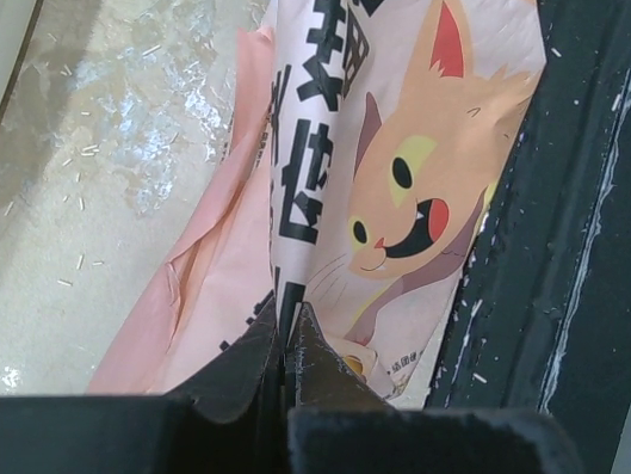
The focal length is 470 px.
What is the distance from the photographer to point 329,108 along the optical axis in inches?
4.10

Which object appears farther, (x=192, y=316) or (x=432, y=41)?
(x=192, y=316)

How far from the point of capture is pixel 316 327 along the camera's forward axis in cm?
11.5

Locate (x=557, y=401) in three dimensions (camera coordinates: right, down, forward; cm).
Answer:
(13.6, 9.3, 26.0)

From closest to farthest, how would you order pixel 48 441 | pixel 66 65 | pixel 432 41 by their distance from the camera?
pixel 48 441 < pixel 432 41 < pixel 66 65

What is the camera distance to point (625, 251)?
0.854 feet

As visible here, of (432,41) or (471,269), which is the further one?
(471,269)

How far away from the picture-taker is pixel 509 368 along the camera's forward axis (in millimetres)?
262

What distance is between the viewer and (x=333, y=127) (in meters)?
0.105

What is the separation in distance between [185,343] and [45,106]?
17.9cm

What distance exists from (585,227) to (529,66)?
0.454 feet

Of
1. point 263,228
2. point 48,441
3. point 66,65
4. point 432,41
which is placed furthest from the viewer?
point 66,65

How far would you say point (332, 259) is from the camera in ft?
0.486

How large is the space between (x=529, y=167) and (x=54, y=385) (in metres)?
0.296

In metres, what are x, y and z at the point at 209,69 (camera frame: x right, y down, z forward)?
(-0.060, -0.095, 0.262)

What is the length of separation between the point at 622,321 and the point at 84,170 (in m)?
0.316

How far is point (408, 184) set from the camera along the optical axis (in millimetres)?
161

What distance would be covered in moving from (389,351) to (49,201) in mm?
204

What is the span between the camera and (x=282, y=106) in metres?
0.110

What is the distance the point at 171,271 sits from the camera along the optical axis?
0.594 feet

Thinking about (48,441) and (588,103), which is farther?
(588,103)

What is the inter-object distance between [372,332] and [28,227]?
20.4 centimetres

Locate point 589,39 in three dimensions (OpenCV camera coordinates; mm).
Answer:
(158, -113, 263)
